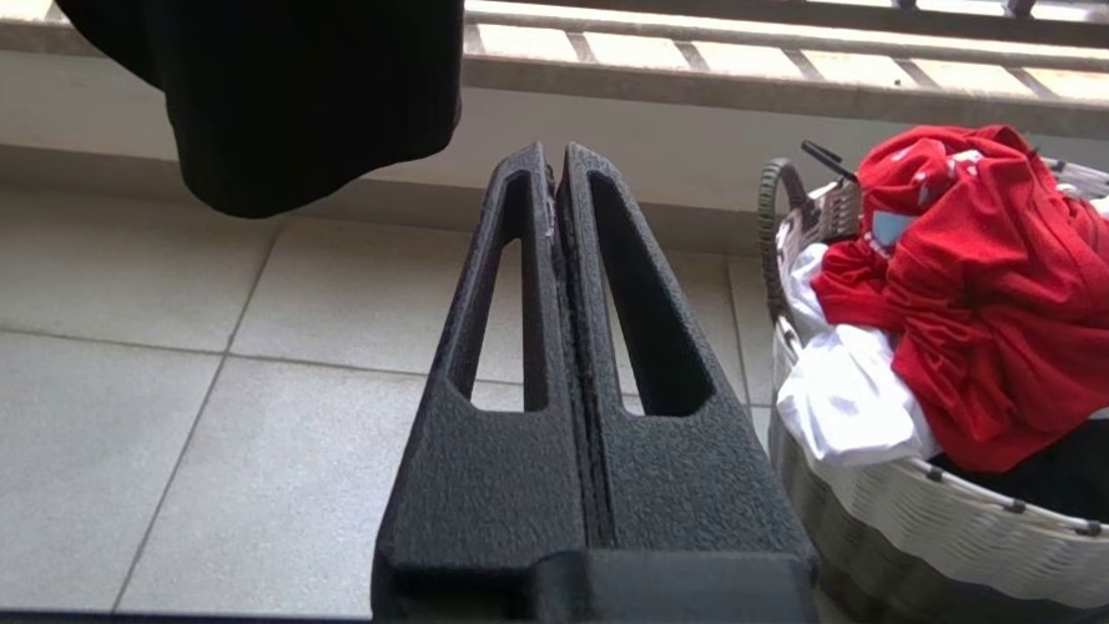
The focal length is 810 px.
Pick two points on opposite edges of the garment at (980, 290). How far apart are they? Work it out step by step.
Real span ≈ 16.7 cm
Edges: (893, 367), (1082, 202)
Apparent span = √((1082 − 893)² + (367 − 202)²) = 251 px
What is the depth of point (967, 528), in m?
0.477
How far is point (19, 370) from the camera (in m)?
0.904
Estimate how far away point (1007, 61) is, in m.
0.906
